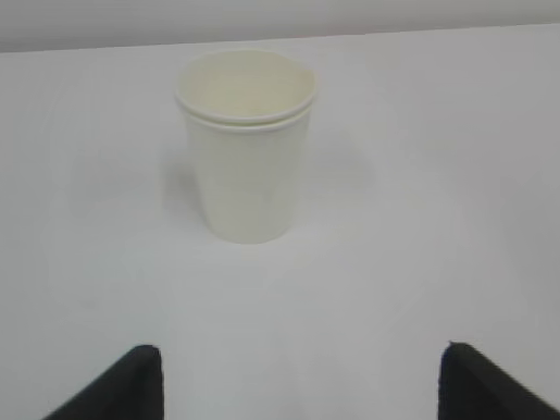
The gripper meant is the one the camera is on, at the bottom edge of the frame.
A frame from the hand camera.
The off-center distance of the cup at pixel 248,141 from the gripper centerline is 24 mm to the left.
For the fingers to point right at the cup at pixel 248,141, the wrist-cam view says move up.
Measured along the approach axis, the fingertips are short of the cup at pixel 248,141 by 151 mm.
